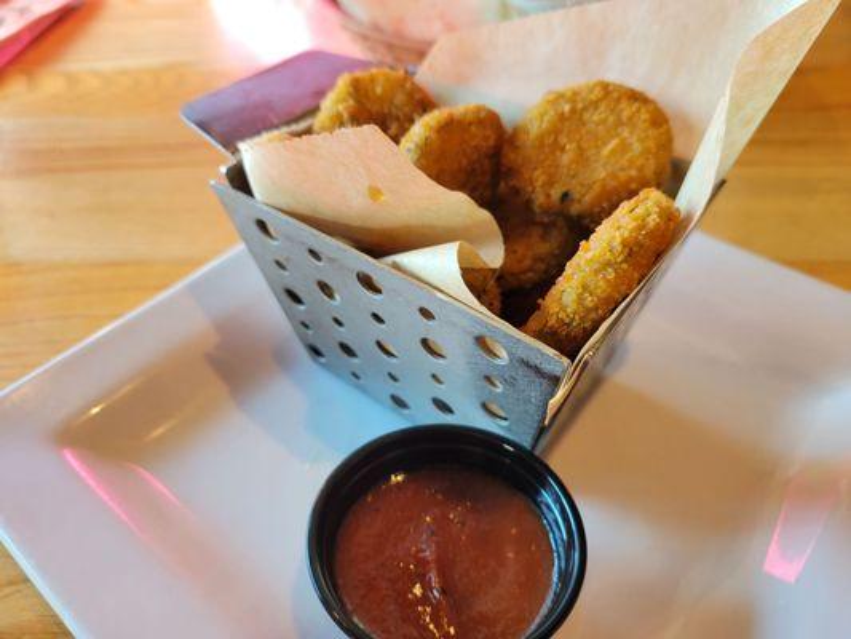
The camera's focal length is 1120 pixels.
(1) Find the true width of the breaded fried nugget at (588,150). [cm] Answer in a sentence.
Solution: The real width of the breaded fried nugget at (588,150) is roughly 5.3 cm.
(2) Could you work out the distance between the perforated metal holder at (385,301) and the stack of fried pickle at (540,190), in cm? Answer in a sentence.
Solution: The direct distance between the perforated metal holder at (385,301) and the stack of fried pickle at (540,190) works out to 6.9 cm.
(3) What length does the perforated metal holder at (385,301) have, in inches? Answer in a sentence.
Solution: The estimate for the length of the perforated metal holder at (385,301) is 5.4 in.
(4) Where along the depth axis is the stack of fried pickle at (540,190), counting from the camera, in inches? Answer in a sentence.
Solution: The estimated depth of the stack of fried pickle at (540,190) from the camera is 13.6 in.
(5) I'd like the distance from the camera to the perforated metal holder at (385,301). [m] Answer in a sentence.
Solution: The estimated depth of the perforated metal holder at (385,301) from the camera is 0.306 m.
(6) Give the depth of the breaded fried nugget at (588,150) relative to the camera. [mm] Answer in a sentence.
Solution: From the lens, the breaded fried nugget at (588,150) is about 343 mm away.
